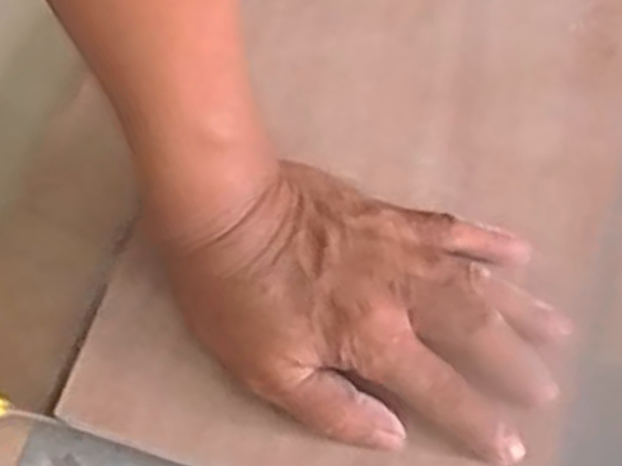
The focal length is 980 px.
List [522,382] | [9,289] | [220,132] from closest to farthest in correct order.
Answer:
[220,132]
[522,382]
[9,289]

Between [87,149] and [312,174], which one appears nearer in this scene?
[312,174]

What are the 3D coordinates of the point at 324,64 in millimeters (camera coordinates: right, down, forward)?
(7, -82, 477)

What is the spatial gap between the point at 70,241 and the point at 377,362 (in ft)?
0.539

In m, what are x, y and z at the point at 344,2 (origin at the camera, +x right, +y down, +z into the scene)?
(0.017, -0.115, 0.488)

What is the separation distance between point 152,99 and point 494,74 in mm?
209

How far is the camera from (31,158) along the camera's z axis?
0.494 m

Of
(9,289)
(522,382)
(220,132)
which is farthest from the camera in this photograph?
(9,289)

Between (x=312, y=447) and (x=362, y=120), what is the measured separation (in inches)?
6.17

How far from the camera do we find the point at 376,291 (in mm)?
388

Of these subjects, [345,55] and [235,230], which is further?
[345,55]

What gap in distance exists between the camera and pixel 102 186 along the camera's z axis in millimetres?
476

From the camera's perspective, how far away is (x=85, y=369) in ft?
1.357

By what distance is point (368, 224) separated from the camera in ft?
1.342

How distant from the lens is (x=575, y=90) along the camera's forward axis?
47.8cm

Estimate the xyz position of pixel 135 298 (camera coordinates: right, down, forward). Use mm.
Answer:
(-76, 29, 431)

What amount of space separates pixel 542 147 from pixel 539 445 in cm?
14.3

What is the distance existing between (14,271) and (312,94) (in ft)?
0.531

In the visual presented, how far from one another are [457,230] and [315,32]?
13.0 centimetres

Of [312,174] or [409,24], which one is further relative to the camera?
[409,24]

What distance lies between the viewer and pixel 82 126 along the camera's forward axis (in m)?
0.494

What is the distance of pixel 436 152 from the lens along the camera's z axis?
0.460 m

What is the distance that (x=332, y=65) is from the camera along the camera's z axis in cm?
47.6
